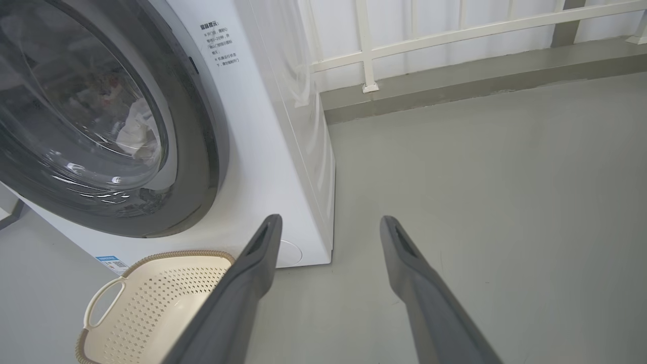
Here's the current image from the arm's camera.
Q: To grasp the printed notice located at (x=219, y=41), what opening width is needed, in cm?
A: 3.4 cm
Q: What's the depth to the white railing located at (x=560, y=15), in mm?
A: 889 mm
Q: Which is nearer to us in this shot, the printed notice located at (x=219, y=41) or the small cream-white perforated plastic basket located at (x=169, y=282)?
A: the printed notice
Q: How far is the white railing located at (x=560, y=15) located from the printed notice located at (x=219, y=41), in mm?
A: 1290 mm
